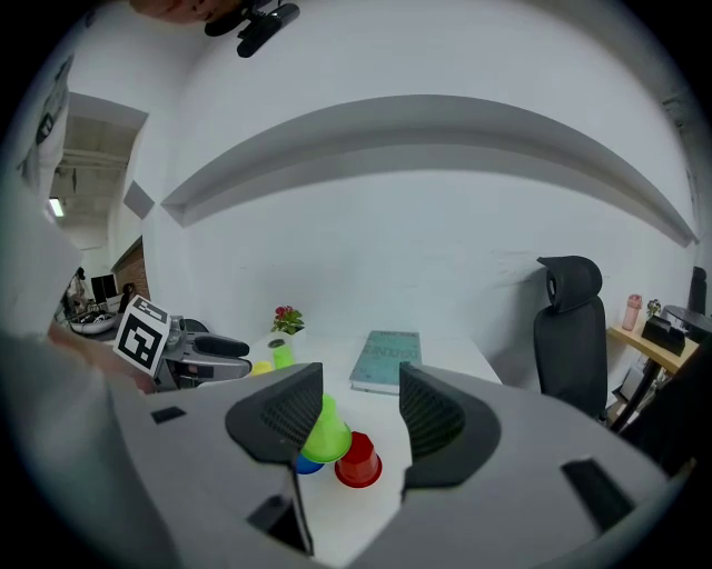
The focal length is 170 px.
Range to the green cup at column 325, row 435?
Around 15.2 cm.

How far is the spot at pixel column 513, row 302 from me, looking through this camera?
Around 47.0 cm.

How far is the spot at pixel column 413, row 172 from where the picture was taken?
Around 46.4 cm.

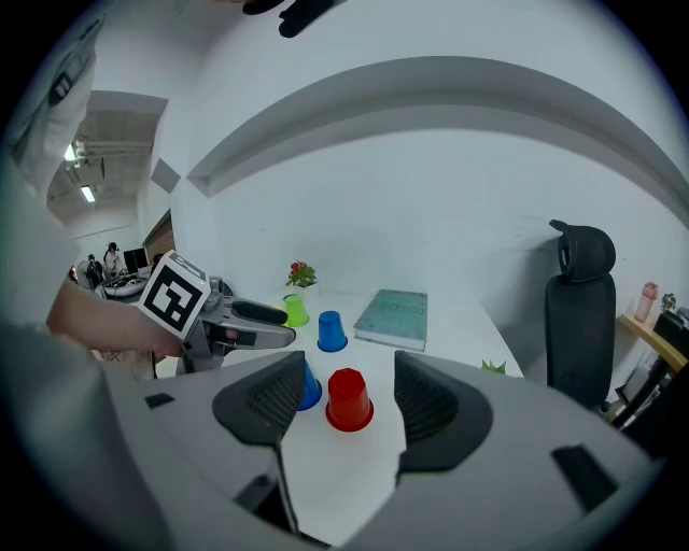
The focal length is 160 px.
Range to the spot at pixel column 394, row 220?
Around 50.8 cm.

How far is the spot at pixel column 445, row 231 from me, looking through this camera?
Around 45.9 cm.

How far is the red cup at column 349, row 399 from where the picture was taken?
Around 17.2 cm.

